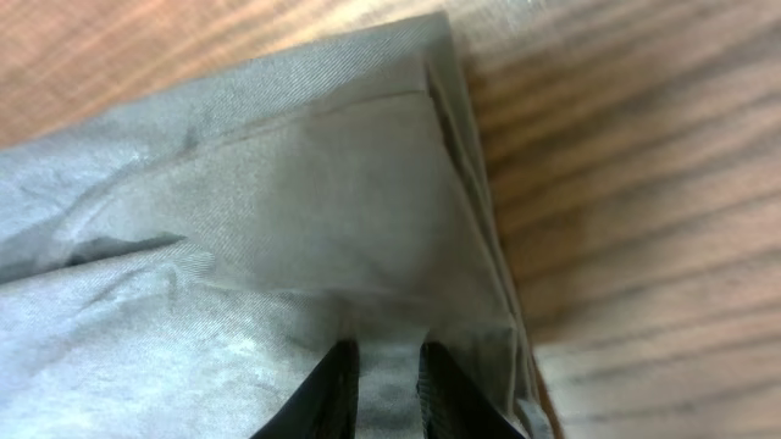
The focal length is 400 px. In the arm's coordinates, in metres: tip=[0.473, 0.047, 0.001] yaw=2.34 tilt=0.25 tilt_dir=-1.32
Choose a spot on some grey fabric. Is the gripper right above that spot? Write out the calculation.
Grey fabric: pixel (248, 221)
Spot straight below the gripper: (390, 350)
Gap right in the image ≈ -0.034 m
Gap up in the image ≈ 0.032 m
Image right, in the arm's axes = (cos(yaw), sin(yaw)) = (cos(2.34), sin(2.34)) = (-0.696, 0.718)
Image up, in the arm's axes = (-sin(yaw), cos(yaw)) = (-0.718, -0.696)
Move = gap right × image right + gap up × image up = -0.034 × (-0.696, 0.718) + 0.032 × (-0.718, -0.696) = (0.001, -0.047) m
New position = tip + move = (0.473, 0.047) + (0.001, -0.047) = (0.474, 0.000) m
Distance to move = √(0.001² + (-0.047)²) = 0.047 m
Lined up (within 0.02 m)? 0.047 ≥ 0.02, so no
